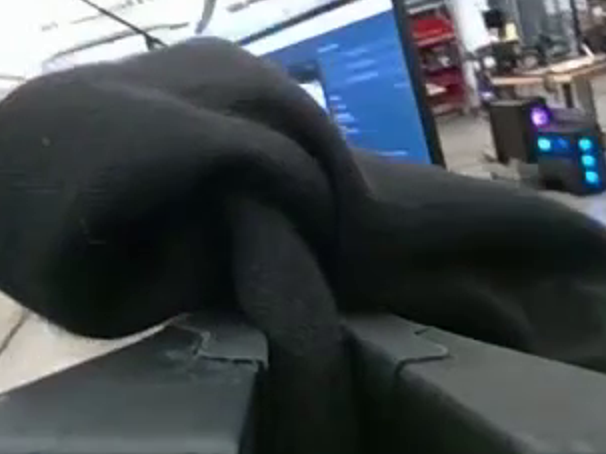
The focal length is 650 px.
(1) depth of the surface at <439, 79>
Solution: Roughly 5.82 m from the viewpoint.
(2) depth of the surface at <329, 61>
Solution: Roughly 0.99 m from the viewpoint.
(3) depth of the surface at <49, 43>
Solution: Roughly 5.12 m from the viewpoint.
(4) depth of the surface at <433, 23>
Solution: Roughly 5.77 m from the viewpoint.
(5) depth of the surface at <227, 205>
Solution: Roughly 0.10 m from the viewpoint.
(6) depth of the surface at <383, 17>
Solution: Roughly 0.91 m from the viewpoint.
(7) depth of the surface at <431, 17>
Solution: 5.76 m.
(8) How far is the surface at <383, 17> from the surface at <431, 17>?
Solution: Roughly 5.18 m.
